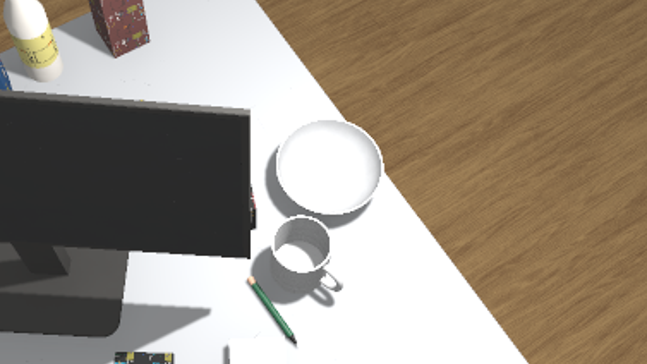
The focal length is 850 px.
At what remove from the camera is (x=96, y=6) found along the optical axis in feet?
4.457

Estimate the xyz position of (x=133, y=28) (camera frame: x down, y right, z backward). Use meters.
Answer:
(-0.246, -0.309, -1.412)

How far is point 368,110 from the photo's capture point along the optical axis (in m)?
2.535

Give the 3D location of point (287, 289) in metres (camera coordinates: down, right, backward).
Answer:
(0.164, -0.055, -1.278)

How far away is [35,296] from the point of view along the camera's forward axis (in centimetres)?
124.1

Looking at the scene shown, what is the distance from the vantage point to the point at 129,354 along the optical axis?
4.006 ft

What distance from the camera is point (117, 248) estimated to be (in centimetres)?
112.9

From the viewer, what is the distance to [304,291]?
4.189 feet

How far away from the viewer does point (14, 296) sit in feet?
4.062

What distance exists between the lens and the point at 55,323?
4.016 feet
